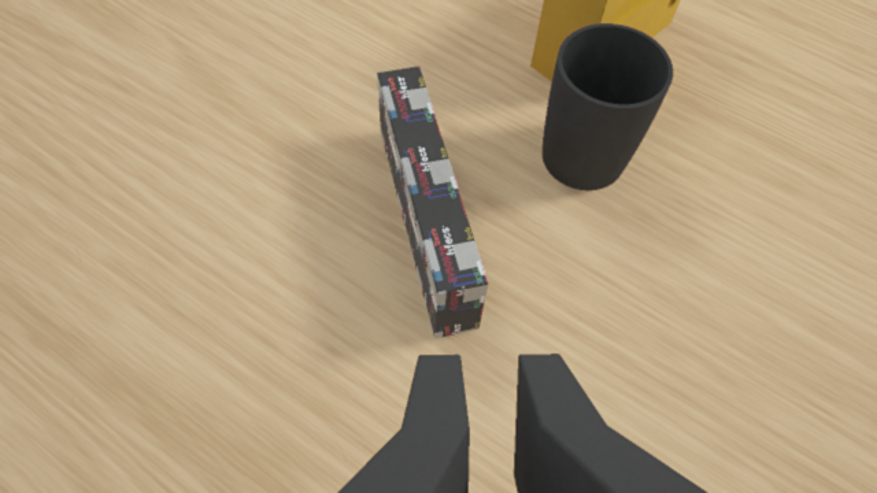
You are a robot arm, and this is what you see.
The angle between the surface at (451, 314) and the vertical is 0°.
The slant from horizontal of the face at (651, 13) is 90°.
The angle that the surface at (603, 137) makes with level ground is 88°.
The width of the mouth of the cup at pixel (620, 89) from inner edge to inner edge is 2in.
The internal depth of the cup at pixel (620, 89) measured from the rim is 3in.
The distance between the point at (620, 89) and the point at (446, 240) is 6in.
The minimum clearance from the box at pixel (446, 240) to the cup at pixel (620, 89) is 3in.
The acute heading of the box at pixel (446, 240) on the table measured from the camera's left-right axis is 76°.
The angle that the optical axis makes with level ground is 60°.
